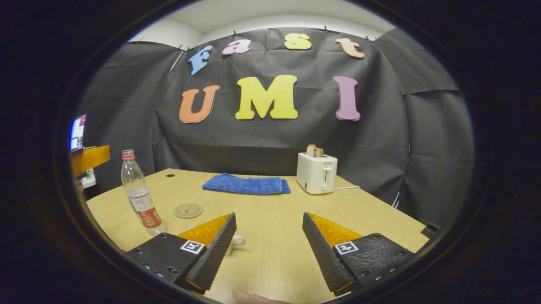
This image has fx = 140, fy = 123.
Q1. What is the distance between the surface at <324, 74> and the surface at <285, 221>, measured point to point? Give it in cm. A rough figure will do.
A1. 84

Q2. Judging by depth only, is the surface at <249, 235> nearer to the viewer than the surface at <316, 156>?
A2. yes

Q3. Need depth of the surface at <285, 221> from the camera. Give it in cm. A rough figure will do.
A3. 34

